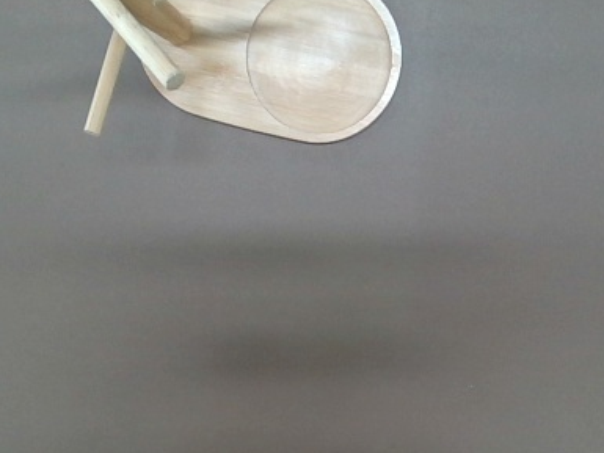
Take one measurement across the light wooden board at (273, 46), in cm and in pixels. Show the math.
Real size ≈ 17.2 cm
Edge pixels: (193, 28), (399, 74)
Apparent size = √((399 − 193)² + (74 − 28)²) = 211 px
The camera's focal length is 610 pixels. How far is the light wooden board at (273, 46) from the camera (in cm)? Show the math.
Depth = focal length × real size / apparent size = 610 × 17.2 / 211 = 49.7 cm
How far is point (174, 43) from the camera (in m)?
0.488
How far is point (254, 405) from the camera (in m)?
0.577
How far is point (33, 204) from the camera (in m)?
0.530
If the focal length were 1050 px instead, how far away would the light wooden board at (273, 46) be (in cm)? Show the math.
Depth = focal length × real size / apparent size = 1050 × 17.2 / 211 = 85.6 cm
